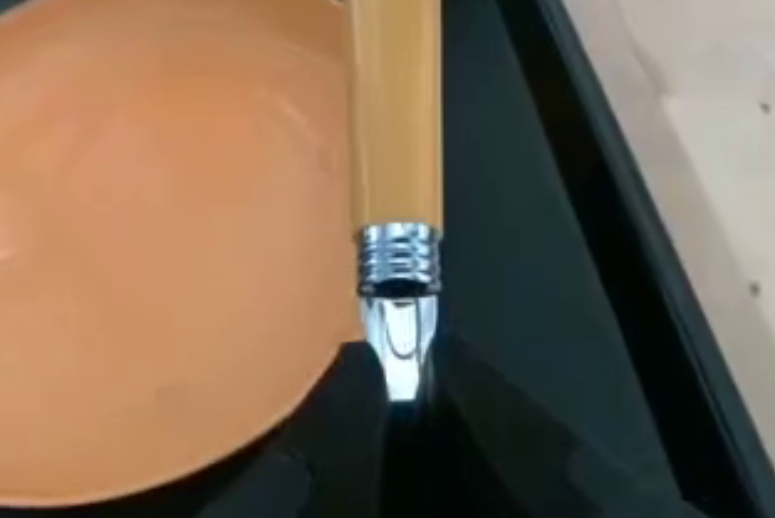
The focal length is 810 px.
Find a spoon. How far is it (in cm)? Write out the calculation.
Pixel: (392, 83)
Endpoints: (352, 114), (441, 113)
Size in pixels = √((441 − 352)² + (114 − 113)²) = 89 px
True size ≈ 1.3 cm
Distance from the camera = focal length × true size ÷ size in pixels = 810 × 1.3 ÷ 89 = 11.8 cm
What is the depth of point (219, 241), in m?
0.321
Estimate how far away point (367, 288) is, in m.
0.111
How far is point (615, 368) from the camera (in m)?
0.269
